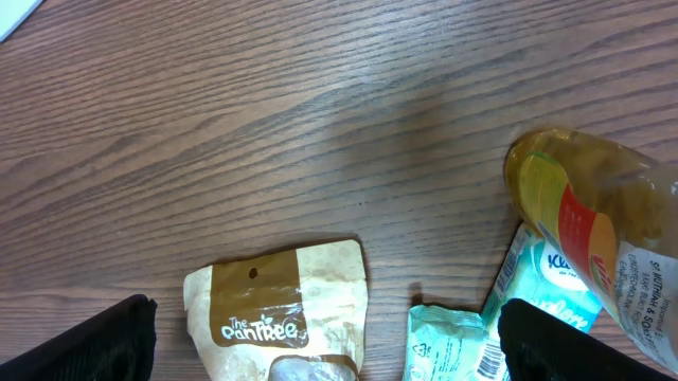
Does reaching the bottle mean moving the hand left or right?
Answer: Right.
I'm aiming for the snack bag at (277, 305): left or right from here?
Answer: Left.
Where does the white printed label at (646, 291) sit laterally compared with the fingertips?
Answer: 8.1 cm to the right.
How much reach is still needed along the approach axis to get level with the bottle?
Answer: Roughly 3.3 cm.
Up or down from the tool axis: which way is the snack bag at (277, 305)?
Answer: Down.
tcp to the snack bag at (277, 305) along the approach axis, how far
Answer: Roughly 10.6 cm.
